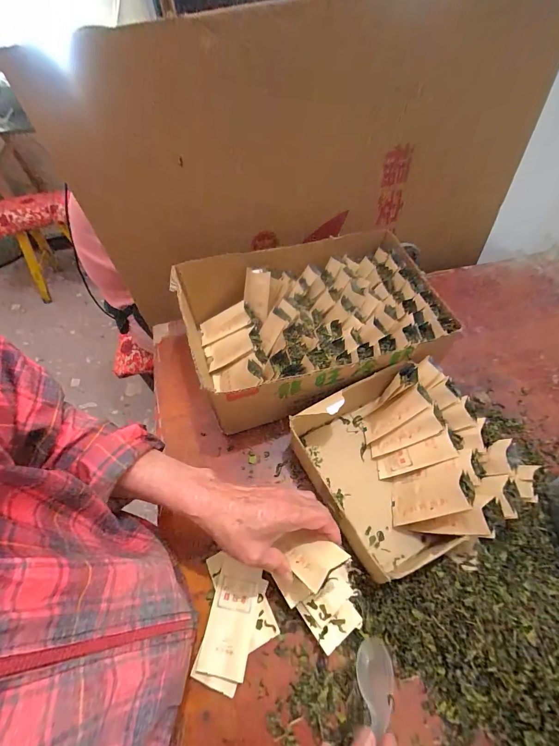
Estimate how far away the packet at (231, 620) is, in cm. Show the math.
Edge pixels: (244, 563), (216, 679)
Actual size ≈ 13.8 cm
Size in the image = √((244 − 216)² + (679 − 563)²) = 119 px
Focal length ≈ 330 px
Depth = focal length × actual size / size in the image = 330 × 13.8 / 119 = 38.3 cm
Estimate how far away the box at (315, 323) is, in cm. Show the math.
Edge pixels: (191, 352), (426, 280)
Actual size ≈ 41.7 cm
Size in the image = √((426 − 191)² + (352 − 280)²) = 246 px
Depth = focal length × actual size / size in the image = 330 × 41.7 / 246 = 55.9 cm
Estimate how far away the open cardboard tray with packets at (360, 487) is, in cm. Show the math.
Edge pixels: (349, 386), (435, 559)
Actual size ≈ 25.8 cm
Size in the image = √((435 − 349)² + (559 − 386)²) = 193 px
Depth = focal length × actual size / size in the image = 330 × 25.8 / 193 = 44.1 cm
